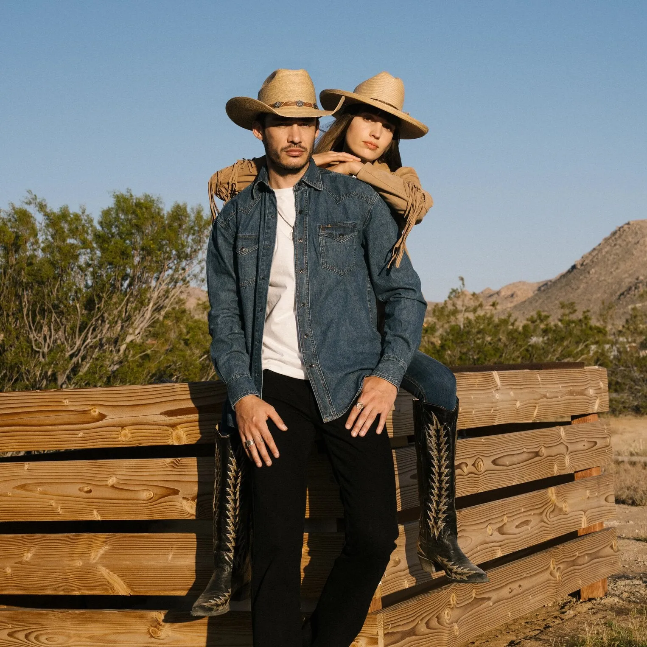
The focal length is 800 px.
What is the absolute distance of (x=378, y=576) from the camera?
2805mm

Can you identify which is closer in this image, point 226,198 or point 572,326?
point 226,198

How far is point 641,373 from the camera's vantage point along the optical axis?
17.3 m

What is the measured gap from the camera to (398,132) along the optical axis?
3.60 meters

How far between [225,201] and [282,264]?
1.82 feet

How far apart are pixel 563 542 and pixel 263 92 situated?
10.8 ft

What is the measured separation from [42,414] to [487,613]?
7.69 feet

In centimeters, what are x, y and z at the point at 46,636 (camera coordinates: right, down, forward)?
(-119, 134, 343)

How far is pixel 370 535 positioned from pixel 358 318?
2.48 ft

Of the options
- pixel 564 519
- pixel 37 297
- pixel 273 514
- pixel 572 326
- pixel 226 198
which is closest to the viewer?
pixel 273 514

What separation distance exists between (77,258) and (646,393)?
38.9ft

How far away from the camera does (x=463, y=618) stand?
3.78 meters

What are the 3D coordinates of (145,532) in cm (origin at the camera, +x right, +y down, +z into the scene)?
(-82, 96, 366)

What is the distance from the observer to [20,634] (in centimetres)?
346

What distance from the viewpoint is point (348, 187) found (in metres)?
2.97

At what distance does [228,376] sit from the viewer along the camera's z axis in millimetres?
2783

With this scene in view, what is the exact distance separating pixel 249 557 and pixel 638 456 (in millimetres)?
9031

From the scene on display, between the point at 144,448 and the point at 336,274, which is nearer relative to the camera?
the point at 336,274

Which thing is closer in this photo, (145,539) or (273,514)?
(273,514)

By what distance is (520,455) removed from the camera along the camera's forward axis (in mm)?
4188

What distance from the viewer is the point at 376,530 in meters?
2.72

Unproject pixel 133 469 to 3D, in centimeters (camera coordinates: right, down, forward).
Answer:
(-81, 62, 337)

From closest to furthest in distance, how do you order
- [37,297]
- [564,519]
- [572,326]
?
1. [564,519]
2. [37,297]
3. [572,326]
